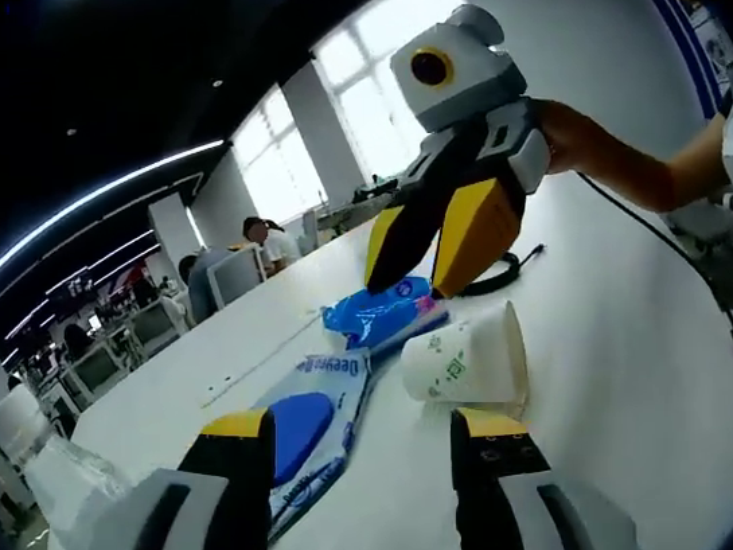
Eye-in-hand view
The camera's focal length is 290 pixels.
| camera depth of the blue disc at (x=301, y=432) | 21.4 centimeters |
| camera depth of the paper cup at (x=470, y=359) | 16.6 centimeters |
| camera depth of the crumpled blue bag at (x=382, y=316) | 29.6 centimeters |
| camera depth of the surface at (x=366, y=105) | 246.5 centimeters |
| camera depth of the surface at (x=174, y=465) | 22.1 centimeters |
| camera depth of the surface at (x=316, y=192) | 346.9 centimeters |
